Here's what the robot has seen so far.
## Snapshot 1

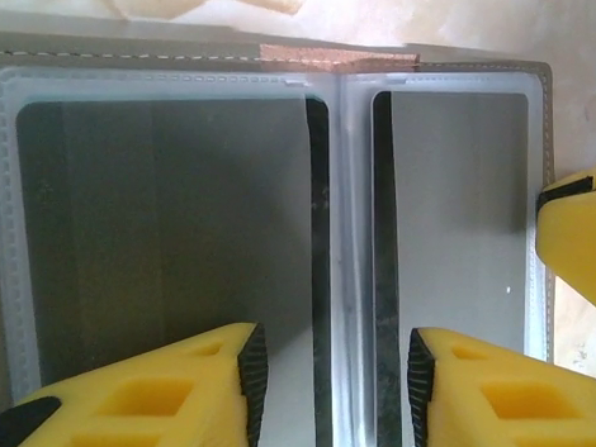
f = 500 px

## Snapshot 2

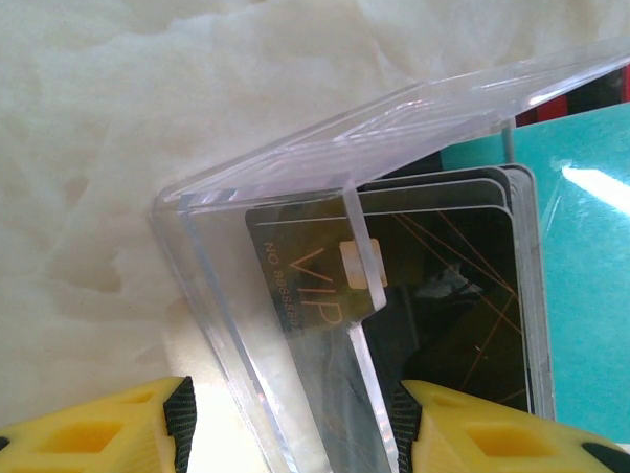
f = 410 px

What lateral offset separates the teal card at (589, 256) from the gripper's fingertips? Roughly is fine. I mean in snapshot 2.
right: 6 cm

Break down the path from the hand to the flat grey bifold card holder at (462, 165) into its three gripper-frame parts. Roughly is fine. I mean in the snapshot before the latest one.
right: 3 cm; up: 1 cm; forward: 5 cm

